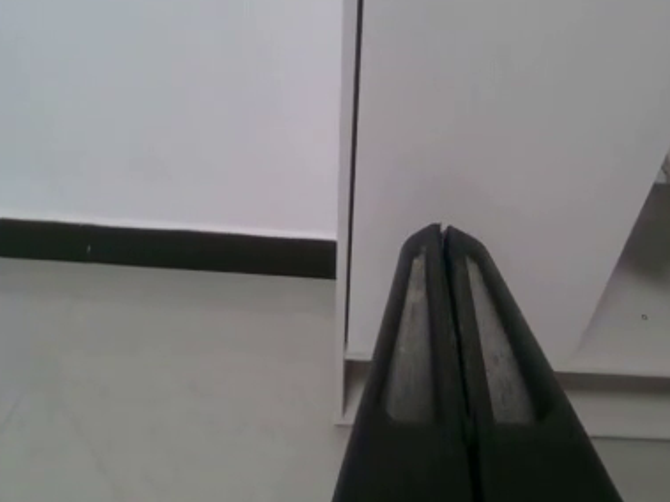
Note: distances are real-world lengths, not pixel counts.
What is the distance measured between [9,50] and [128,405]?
13.64 inches

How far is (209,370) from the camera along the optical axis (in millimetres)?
596

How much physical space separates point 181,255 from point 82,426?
0.210 m

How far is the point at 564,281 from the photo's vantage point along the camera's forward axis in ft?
1.344

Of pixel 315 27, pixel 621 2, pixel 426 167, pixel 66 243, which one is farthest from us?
pixel 66 243

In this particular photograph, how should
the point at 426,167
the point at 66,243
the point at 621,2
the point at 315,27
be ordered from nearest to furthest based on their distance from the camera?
the point at 621,2
the point at 426,167
the point at 315,27
the point at 66,243

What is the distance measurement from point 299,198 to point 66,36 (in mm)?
259

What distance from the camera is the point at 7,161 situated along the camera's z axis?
63.0 cm

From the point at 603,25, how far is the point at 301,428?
425 mm

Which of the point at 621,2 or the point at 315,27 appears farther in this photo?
the point at 315,27

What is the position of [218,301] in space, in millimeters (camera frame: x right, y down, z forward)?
(-129, 56, 657)

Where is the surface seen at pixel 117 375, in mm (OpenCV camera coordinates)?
(-215, 124, 592)

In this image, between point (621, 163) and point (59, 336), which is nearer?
point (621, 163)

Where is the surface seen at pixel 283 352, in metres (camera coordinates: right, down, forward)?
(-0.053, 0.107, 0.611)

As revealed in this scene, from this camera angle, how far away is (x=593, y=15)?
0.292 m

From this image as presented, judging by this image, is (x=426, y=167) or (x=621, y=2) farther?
(x=426, y=167)

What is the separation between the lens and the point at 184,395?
22.67 inches

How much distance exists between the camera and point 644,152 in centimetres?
33.8

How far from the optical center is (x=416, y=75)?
0.319 metres

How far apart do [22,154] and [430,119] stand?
0.474 m

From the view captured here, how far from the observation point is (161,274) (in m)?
0.684

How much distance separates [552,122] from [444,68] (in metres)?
0.074

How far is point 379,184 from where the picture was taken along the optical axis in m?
0.366
